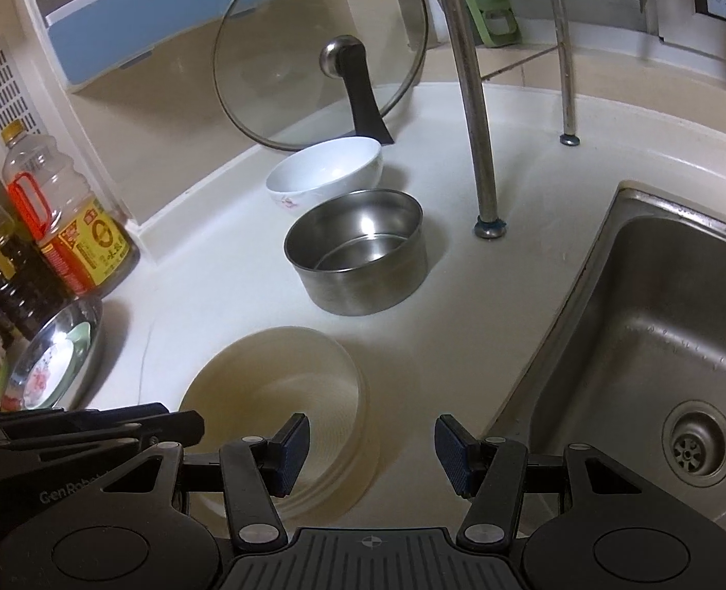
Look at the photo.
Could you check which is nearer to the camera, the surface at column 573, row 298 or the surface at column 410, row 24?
The surface at column 573, row 298.

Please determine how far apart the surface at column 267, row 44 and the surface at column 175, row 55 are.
5.7 in.

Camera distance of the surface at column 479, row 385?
9.0 in.

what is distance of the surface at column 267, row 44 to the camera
18.4 in.

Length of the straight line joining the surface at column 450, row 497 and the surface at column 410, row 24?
25.1 in.

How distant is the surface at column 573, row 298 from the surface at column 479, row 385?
4.4 in.

